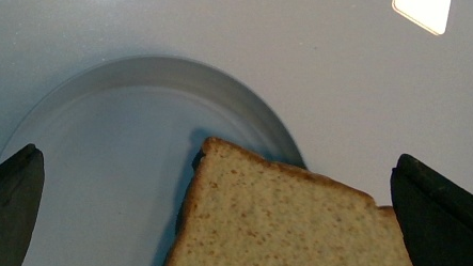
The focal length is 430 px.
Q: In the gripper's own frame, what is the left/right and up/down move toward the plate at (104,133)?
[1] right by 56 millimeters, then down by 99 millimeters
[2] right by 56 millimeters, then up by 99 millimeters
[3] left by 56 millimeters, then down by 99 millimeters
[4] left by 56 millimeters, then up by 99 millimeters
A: [3]
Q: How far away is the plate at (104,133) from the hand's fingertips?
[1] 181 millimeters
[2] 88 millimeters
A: [1]
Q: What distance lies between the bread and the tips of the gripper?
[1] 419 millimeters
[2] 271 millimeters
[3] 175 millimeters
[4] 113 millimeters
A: [3]
